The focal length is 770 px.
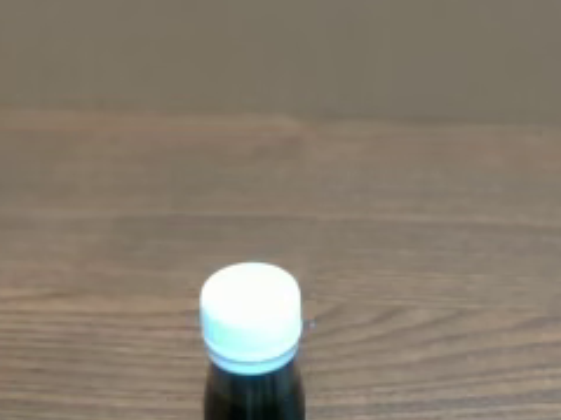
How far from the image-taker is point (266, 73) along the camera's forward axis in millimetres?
603

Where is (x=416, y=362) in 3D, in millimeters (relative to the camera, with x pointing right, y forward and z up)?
(65, 359, -72)

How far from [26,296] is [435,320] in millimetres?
215

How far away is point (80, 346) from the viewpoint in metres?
0.375

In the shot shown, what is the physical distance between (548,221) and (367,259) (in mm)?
125

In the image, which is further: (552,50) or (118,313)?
(552,50)

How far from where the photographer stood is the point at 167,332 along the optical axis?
0.383 meters

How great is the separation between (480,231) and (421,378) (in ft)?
0.473

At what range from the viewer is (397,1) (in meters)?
0.560

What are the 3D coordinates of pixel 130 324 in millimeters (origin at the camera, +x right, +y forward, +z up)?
(-75, 389, -58)

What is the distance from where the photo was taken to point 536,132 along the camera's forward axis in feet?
1.931

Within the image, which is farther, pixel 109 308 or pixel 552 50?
pixel 552 50

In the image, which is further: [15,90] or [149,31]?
[15,90]

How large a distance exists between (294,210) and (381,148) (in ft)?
0.368

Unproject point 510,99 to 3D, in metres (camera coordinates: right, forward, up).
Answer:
(0.181, 0.591, 0.087)

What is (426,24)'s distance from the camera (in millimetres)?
568

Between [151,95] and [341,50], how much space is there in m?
0.158

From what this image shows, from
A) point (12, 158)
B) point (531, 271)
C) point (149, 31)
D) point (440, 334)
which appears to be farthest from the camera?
point (149, 31)

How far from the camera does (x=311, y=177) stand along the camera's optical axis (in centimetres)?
52.7

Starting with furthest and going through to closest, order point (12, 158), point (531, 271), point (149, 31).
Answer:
point (149, 31) → point (12, 158) → point (531, 271)

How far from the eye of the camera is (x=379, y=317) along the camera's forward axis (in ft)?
1.281

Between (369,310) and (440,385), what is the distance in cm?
6.2

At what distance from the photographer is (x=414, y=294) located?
406 millimetres
